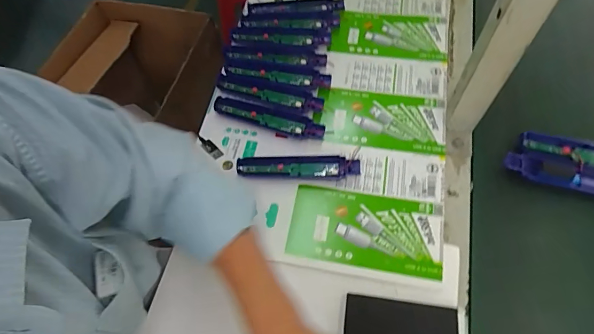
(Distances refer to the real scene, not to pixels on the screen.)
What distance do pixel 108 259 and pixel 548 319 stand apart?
808 millimetres

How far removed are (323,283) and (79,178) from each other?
0.30 m

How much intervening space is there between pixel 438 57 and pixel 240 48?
13.10 inches

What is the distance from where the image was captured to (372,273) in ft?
1.56

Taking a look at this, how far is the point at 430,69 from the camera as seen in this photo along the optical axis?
2.014ft

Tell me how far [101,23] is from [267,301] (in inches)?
44.52

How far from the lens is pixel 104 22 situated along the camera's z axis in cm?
114.6

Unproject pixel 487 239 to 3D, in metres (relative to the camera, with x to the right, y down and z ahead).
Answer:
(0.438, 0.168, 0.865)

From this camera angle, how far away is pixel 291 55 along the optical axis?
62.4 centimetres

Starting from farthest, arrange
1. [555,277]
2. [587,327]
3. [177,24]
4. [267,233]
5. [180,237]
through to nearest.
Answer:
[177,24] → [555,277] → [587,327] → [267,233] → [180,237]

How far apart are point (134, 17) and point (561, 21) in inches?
42.86

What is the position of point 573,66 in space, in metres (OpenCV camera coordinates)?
(0.570, -0.206, 0.773)

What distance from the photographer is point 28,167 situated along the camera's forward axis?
265 mm

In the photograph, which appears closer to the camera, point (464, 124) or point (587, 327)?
point (464, 124)

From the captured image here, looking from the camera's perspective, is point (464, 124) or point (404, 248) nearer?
point (404, 248)

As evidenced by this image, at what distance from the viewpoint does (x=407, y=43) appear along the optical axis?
25.23 inches

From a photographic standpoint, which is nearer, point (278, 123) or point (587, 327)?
point (278, 123)

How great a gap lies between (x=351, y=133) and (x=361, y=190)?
9.4cm

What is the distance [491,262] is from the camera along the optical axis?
85.3 centimetres

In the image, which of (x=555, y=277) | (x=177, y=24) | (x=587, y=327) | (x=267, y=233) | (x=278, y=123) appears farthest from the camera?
(x=177, y=24)

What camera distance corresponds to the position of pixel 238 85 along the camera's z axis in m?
0.60

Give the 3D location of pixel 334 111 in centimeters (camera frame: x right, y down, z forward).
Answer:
(5.8, -8.7, 58.6)

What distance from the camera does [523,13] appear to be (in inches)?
14.76
